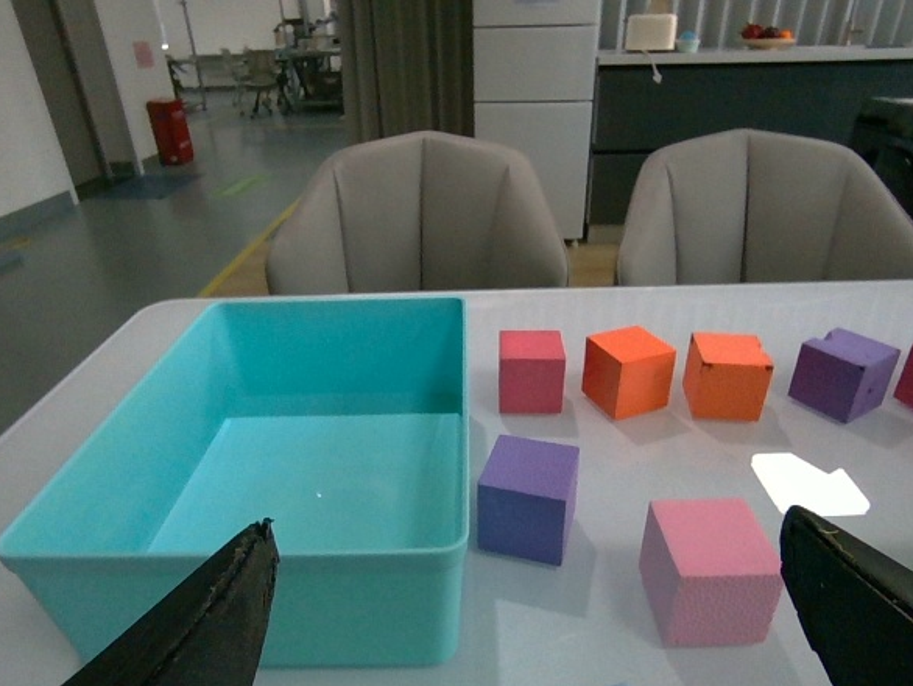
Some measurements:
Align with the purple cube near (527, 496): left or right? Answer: With the gripper as reference, the purple cube near (527, 496) sits to the right.
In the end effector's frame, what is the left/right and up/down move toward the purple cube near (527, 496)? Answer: The sideways and vertical offset from the gripper's axis to the purple cube near (527, 496) is 3.7 centimetres to the right and 18.6 centimetres down.
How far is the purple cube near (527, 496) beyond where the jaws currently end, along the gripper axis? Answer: Along where the gripper points, the separation between its tips and the purple cube near (527, 496) is 22.4 centimetres.
